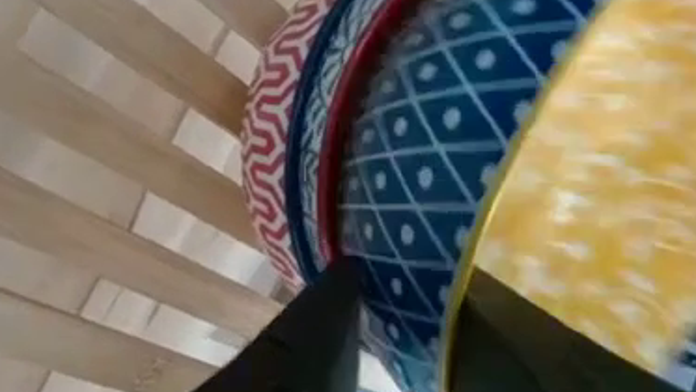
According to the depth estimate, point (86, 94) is 0.15 m from the camera.
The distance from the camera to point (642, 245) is 0.15 m.
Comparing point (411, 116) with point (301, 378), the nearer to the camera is point (301, 378).
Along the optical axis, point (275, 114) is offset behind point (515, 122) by 0.05 m.
